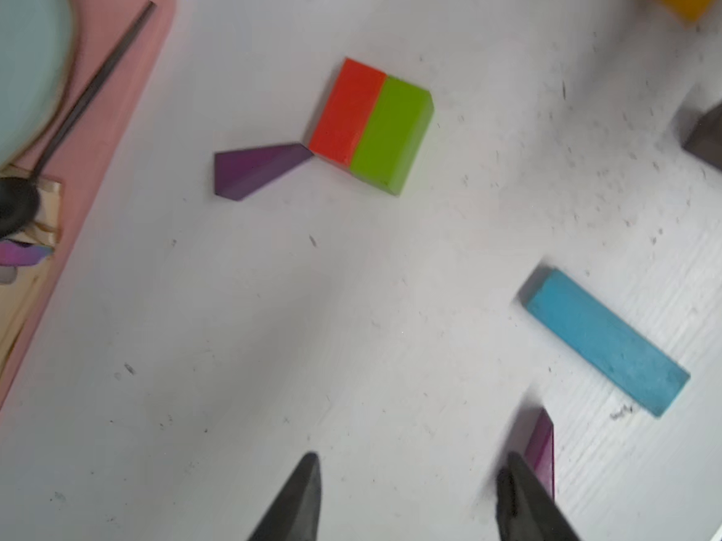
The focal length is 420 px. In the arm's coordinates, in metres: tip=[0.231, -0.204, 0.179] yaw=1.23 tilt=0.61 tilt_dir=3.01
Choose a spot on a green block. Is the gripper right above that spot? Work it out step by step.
Green block: pixel (399, 122)
Going straight down, the gripper lands at: (446, 357)
Error right in the picture ≈ -0.025 m
Error up in the picture ≈ 0.133 m
Picture right, in the arm's axes = (cos(yaw), sin(yaw)) = (cos(1.23), sin(1.23)) = (0.334, 0.942)
Picture up, in the arm's axes = (-sin(yaw), cos(yaw)) = (-0.942, 0.334)
Move = error right · picture right + error up · picture up = -0.025 · (0.334, 0.942) + 0.133 · (-0.942, 0.334) = (-0.134, 0.021) m
New position = tip + move = (0.231, -0.204) + (-0.134, 0.021) = (0.097, -0.183) m
Length of the move = √((-0.134)² + 0.021²) = 0.136 m
Lined up (within 0.02 m)? 0.136 ≥ 0.02, so no
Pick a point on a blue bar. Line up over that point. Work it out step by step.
Blue bar: pixel (559, 303)
Going straight down, the gripper lands at: (446, 357)
Error right in the picture ≈ 0.066 m
Error up in the picture ≈ 0.032 m
Picture right, in the arm's axes = (cos(yaw), sin(yaw)) = (cos(1.23), sin(1.23)) = (0.334, 0.942)
Picture up, in the arm's axes = (-sin(yaw), cos(yaw)) = (-0.942, 0.334)
Move = error right · picture right + error up · picture up = 0.066 · (0.334, 0.942) + 0.032 · (-0.942, 0.334) = (-0.008, 0.073) m
New position = tip + move = (0.231, -0.204) + (-0.008, 0.073) = (0.223, -0.131) m
Length of the move = √((-0.008)² + 0.073²) = 0.073 m
Already lined up (within 0.02 m)? 0.073 ≥ 0.02, so no
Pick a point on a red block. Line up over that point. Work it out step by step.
Red block: pixel (358, 83)
Going straight down, the gripper lands at: (446, 357)
Error right in the picture ≈ -0.051 m
Error up in the picture ≈ 0.158 m
Picture right, in the arm's axes = (cos(yaw), sin(yaw)) = (cos(1.23), sin(1.23)) = (0.334, 0.942)
Picture up, in the arm's axes = (-sin(yaw), cos(yaw)) = (-0.942, 0.334)
Move = error right · picture right + error up · picture up = -0.051 · (0.334, 0.942) + 0.158 · (-0.942, 0.334) = (-0.166, 0.005) m
New position = tip + move = (0.231, -0.204) + (-0.166, 0.005) = (0.065, -0.199) m
Length of the move = √((-0.166)² + 0.005²) = 0.166 m
Already lined up (within 0.02 m)? 0.166 ≥ 0.02, so no
